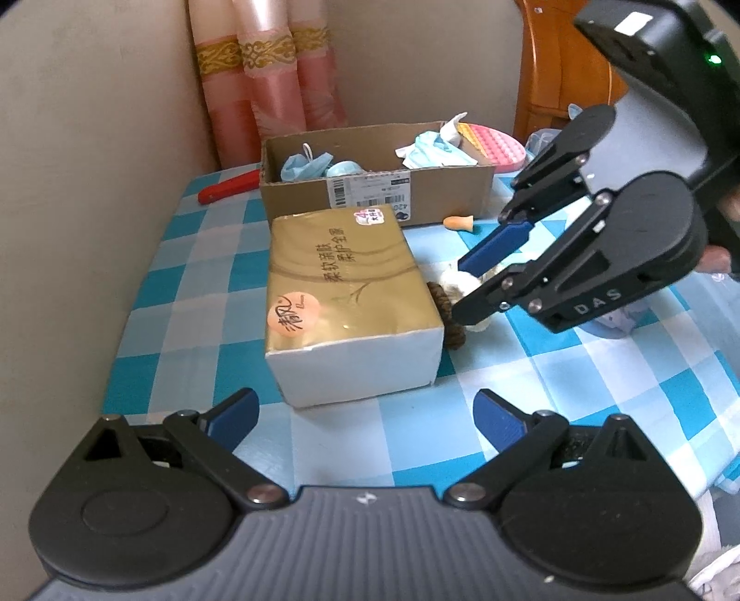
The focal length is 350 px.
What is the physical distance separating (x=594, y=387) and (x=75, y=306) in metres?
0.396

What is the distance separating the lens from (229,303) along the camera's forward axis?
0.280 metres

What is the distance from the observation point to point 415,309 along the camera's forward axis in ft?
0.602

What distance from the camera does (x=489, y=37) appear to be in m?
0.859

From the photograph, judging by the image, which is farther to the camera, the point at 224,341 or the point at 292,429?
the point at 224,341

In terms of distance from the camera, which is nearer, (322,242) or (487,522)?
(487,522)

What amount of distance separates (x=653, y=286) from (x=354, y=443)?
174 millimetres

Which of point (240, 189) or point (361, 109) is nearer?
point (240, 189)

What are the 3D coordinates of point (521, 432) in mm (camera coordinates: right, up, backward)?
(48, -38, -94)

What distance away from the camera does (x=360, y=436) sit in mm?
197

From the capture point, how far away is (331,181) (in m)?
0.282

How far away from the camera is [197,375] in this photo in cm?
23.1

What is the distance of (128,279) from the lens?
285 mm

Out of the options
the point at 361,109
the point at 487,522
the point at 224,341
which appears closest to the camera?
the point at 487,522

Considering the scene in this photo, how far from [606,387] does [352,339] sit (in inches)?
7.49

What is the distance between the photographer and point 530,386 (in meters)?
0.211

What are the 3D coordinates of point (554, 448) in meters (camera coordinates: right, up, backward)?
(0.049, -0.036, -0.074)

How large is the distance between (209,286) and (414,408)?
213 mm

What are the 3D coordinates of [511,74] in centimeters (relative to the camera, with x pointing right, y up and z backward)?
(53.5, 86.6, -95.9)

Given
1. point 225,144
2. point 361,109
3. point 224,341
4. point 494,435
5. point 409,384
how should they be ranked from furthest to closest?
point 361,109
point 225,144
point 224,341
point 409,384
point 494,435

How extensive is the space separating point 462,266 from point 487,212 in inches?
7.30

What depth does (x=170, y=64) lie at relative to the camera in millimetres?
355

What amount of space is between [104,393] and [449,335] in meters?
0.277
